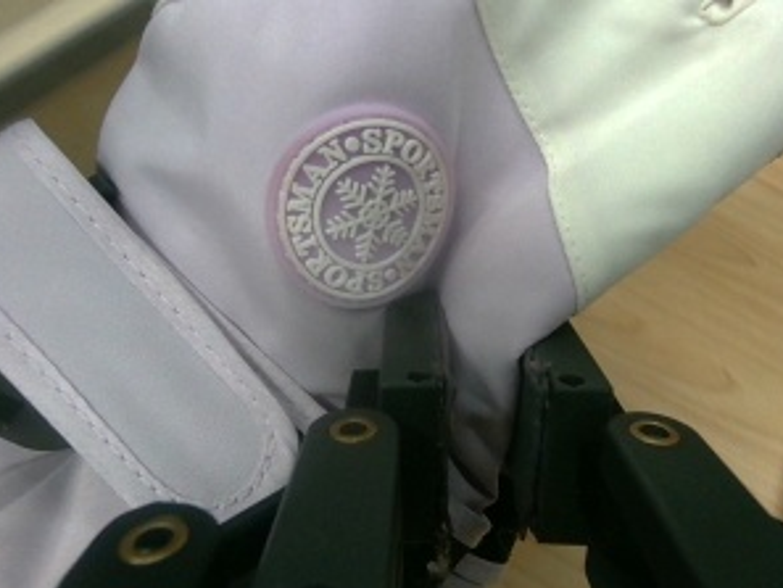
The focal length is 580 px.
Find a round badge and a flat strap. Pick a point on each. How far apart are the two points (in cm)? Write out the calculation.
Round badge: pixel (362, 206), depth ~ 8.4 cm
Flat strap: pixel (104, 309), depth ~ 8.2 cm
Offset in the image plane ~ 4.0 cm
Depth offset = 8.4 - 8.2 = 0.2 cm
Straight-line distance = sqrt(offset in the image plane**2 + depth offset**2) = sqrt(4.0**2 + 0.2**2) = 4.0 cm
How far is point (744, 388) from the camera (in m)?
0.233
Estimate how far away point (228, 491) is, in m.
0.080
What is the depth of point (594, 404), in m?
0.078
